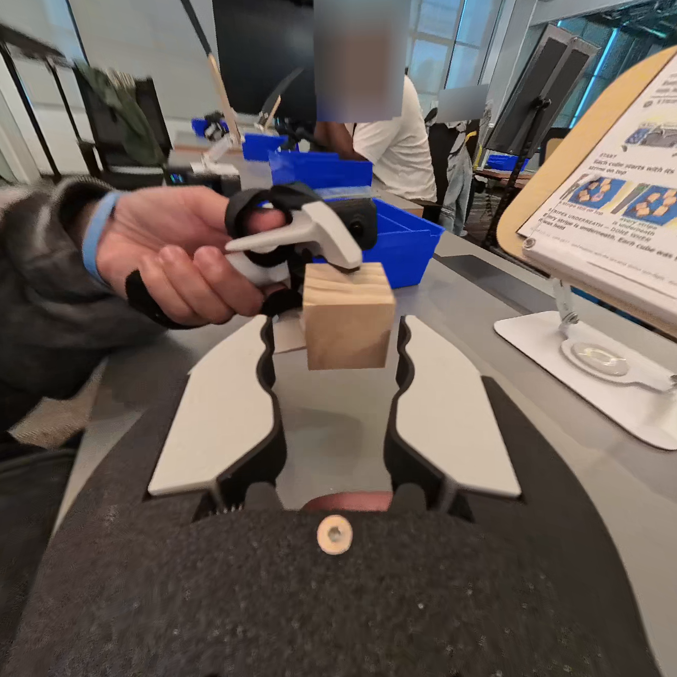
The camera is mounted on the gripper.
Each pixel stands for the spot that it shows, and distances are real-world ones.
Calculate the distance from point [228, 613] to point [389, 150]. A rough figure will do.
1.5 m
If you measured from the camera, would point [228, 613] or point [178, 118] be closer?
point [228, 613]
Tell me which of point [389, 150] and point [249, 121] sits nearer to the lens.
point [389, 150]
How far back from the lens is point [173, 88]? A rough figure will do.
3.7 m
